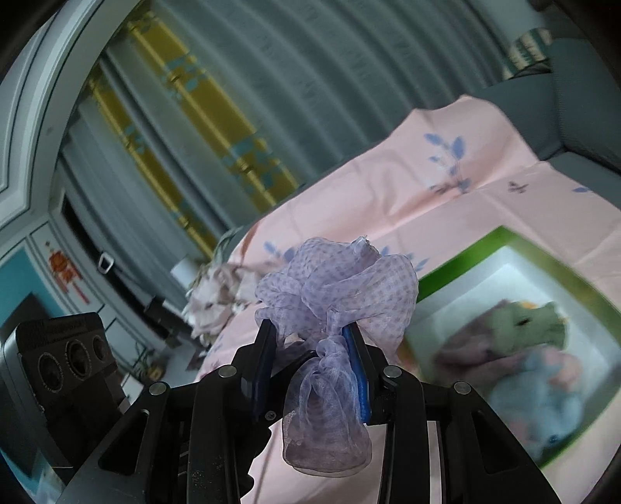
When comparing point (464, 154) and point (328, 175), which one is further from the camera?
point (328, 175)

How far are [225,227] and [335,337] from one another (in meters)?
1.208

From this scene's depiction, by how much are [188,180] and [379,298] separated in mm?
1274

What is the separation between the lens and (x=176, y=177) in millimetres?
1071

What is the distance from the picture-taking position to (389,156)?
57.6 cm

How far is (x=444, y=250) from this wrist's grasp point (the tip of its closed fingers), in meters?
0.369

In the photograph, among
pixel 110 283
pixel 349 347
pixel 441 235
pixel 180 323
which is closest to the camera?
pixel 349 347

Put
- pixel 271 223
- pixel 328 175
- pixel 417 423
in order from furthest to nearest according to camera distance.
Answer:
pixel 271 223 > pixel 328 175 > pixel 417 423

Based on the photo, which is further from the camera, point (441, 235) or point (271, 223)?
point (271, 223)

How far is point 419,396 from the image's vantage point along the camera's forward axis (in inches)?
2.46

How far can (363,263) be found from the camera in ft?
0.416

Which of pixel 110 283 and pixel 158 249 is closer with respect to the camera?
pixel 158 249

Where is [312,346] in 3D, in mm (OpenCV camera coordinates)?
(2, 42, 118)

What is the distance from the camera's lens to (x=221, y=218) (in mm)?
1184

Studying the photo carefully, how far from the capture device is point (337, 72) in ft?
2.568

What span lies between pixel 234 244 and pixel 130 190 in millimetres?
1061

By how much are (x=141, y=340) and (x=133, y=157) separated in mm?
1864

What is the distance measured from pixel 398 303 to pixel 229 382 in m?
0.082

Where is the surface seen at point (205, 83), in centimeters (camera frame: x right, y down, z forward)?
(-51.9, -90.8, 86.1)

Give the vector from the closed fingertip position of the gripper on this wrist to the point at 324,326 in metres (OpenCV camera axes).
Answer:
(0.007, -0.005, -0.008)

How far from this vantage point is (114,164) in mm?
1125

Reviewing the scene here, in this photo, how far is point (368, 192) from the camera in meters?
0.607

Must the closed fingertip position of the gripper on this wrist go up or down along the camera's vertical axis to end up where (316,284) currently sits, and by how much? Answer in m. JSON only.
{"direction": "up", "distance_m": 0.026}

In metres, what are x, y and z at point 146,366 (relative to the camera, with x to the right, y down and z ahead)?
(-1.630, 1.014, 1.849)

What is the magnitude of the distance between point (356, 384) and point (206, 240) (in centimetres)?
139.0

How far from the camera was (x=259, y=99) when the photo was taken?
895mm

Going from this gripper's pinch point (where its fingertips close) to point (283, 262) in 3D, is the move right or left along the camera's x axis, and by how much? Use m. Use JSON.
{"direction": "left", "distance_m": 0.080}
